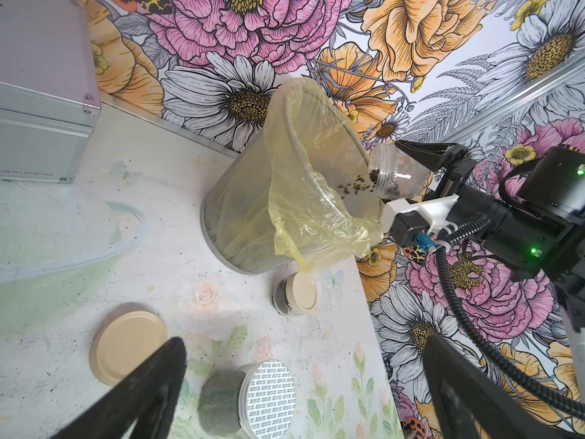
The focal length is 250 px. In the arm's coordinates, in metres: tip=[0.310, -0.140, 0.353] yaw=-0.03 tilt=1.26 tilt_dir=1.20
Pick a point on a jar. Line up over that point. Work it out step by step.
Jar: at (248, 397)
Where the gripper would land: (93, 390)
Gap right in the picture ~ 0.136 m
Gap up in the picture ~ -0.005 m
Picture right, in the arm's axes = (cos(yaw), sin(yaw)) = (cos(-0.03), sin(-0.03)) = (1.000, -0.030)
Picture up, in the arm's axes = (-sin(yaw), cos(yaw)) = (0.030, 1.000)
Move = gap right * picture right + gap up * picture up = 0.136 * (1.000, -0.030) + (-0.005) * (0.030, 1.000) = (0.136, -0.009) m
Target = tip + move = (0.310, -0.140) + (0.136, -0.009) = (0.446, -0.149) m
Distance to move = sqrt(0.136**2 + (-0.009)**2) = 0.136 m
Lined up already (within 0.02 m)? 0.136 >= 0.02, so no
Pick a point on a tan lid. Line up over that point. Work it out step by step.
Tan lid: at (134, 336)
Where the gripper would land: (93, 390)
Gap right in the picture ~ 0.017 m
Gap up in the picture ~ 0.056 m
Picture right, in the arm's axes = (cos(yaw), sin(yaw)) = (cos(-0.03), sin(-0.03)) = (1.000, -0.030)
Picture up, in the arm's axes = (-sin(yaw), cos(yaw)) = (0.030, 1.000)
Move = gap right * picture right + gap up * picture up = 0.017 * (1.000, -0.030) + 0.056 * (0.030, 1.000) = (0.019, 0.055) m
Target = tip + move = (0.310, -0.140) + (0.019, 0.055) = (0.329, -0.085) m
Distance to move = sqrt(0.019**2 + 0.055**2) = 0.058 m
Lined up already (within 0.02 m)? 0.058 >= 0.02, so no
